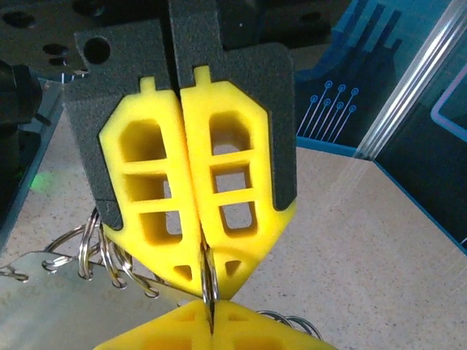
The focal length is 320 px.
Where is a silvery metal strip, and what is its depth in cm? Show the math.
Location: (449, 28)
Edges: (403, 74), (424, 88)
Span in the image = sqrt((424 - 403)^2 + (88 - 74)^2) = 25 px
Real span ≈ 5.6 cm
Depth = focal length * real span / span in the image = 320 * 5.6 / 25 = 71.7 cm
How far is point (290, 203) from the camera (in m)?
0.082
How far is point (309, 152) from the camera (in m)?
0.713
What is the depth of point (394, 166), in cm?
77.6
